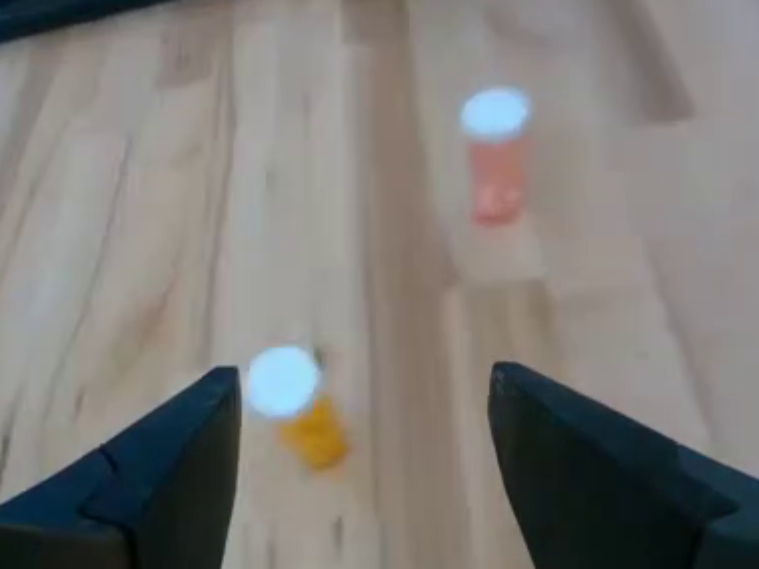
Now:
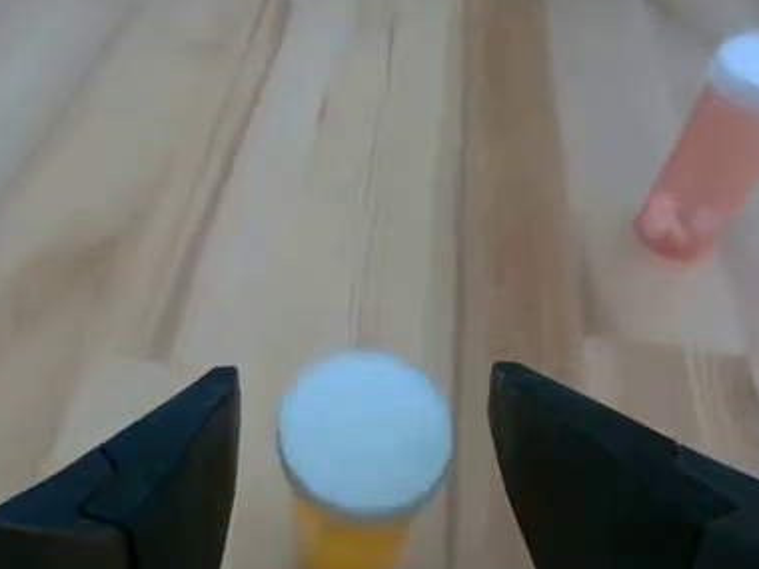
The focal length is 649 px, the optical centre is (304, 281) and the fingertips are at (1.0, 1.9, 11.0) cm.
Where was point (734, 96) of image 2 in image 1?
[479, 139]
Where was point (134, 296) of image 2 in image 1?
[181, 337]
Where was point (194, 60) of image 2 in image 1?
[181, 165]
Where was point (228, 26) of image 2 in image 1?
[197, 131]
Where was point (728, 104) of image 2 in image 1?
[482, 144]
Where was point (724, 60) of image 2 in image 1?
[467, 121]
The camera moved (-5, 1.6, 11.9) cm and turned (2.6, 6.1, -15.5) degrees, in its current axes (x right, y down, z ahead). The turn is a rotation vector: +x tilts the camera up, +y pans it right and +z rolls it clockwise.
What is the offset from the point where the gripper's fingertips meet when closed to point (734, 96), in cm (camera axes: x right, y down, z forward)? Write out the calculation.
Same point in image 1: (479, 139)
Lens distortion: small
Corrected for the turn = (479, 139) rotated by (-2.6, -6.1, 15.5) degrees = (433, 213)
Shift in x = 433 − 734 = -301 px
Pixels from centre = 433 − 304 = 129 px
Depth = (focal length × move right − pixels from centre × move ahead) ÷ shift = (649 × (-5) − 129 × 11.9) ÷ (-301) = (-3245 − 1535.1) ÷ (-301) = -4780.1 ÷ (-301) = 15.9 cm
Right of the camera ≈ 10.7 cm
Down from the camera ≈ -4.6 cm
Offset = (right, down, depth) − fingertips = (10.7, -4.6, 15.9) − (1.0, 1.9, 11.0) = (9.7, -6.5, 4.9) cm
If I closed now, would that point be between the fingertips? no
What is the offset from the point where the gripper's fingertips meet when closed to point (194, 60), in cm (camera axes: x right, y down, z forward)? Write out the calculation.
Same point in image 1: (181, 165)
Lens distortion: small
Corrected for the turn = (181, 165) rotated by (-2.6, -6.1, 15.5) degrees = (142, 154)
Shift in y = 154 − 60 = 94 px
Pixels from centre = 154 − 281 = -127 px
Depth = (focal length × move down − pixels from centre × move ahead) ÷ shift = (649 × 1.6 − (-127) × 11.9) ÷ 94 = (1038.4 − (-1511.3)) ÷ 94 = 2549.7 ÷ 94 = 27.1 cm
Right of the camera = (x − centre x) × depth ÷ focal length = (194 − 304) × 27.1 ÷ 649 = -4.6 cm
Down from the camera = (y − centre y) × depth ÷ focal length = (60 − 281) × 27.1 ÷ 649 = -9.2 cm
Offset = (right, down, depth) − fingertips = (-4.6, -9.2, 27.1) − (1.0, 1.9, 11.0) = (-5.6, -11.1, 16.1) cm
If I closed now, would that point be between the fingertips? no
